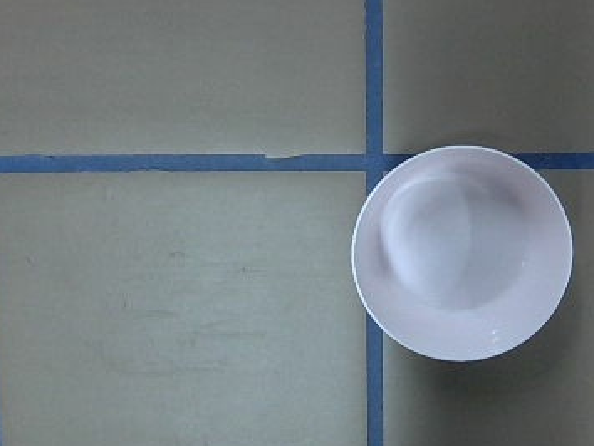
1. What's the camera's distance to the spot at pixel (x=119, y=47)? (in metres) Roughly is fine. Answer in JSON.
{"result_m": 0.46}
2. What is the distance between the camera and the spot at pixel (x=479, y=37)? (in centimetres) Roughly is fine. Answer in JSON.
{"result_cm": 43}
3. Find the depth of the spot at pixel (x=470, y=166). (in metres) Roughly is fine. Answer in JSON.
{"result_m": 0.43}
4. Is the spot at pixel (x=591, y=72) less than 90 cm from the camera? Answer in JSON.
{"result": true}
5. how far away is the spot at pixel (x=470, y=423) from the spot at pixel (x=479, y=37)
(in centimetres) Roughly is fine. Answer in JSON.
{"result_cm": 23}
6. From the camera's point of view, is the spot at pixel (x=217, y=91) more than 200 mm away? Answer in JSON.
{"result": true}
